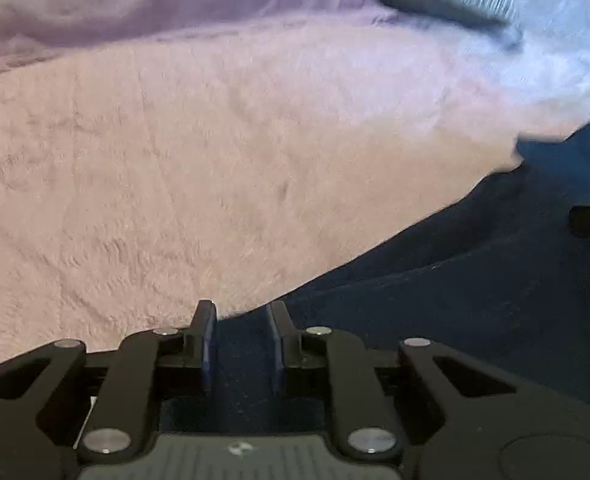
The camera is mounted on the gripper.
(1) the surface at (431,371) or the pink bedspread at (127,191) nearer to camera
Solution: the surface at (431,371)
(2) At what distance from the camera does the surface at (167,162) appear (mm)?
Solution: 320 millimeters
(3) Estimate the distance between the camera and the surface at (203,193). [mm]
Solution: 296 millimeters
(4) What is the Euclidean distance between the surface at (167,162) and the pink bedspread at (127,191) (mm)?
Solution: 45 millimeters
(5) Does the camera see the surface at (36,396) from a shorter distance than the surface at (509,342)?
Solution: yes
